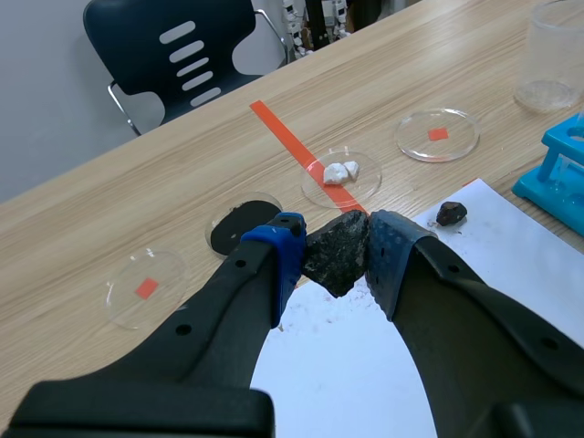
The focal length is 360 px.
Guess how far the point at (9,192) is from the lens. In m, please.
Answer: The point at (9,192) sits about 1.279 metres away.
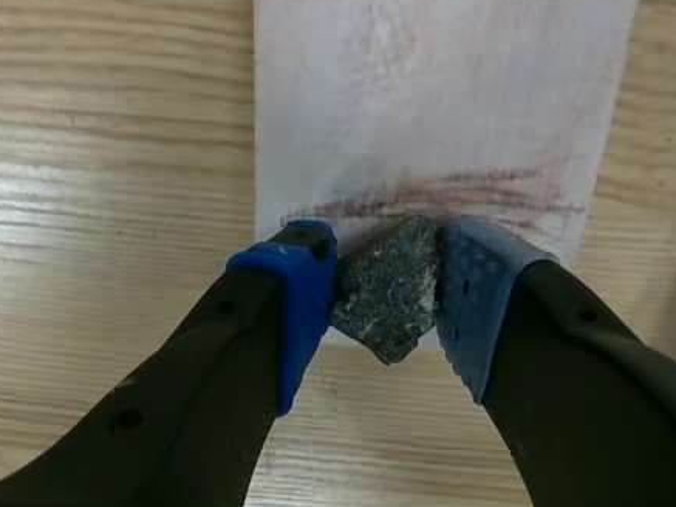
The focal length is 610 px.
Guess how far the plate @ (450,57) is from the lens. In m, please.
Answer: The plate @ (450,57) sits about 0.100 metres away.
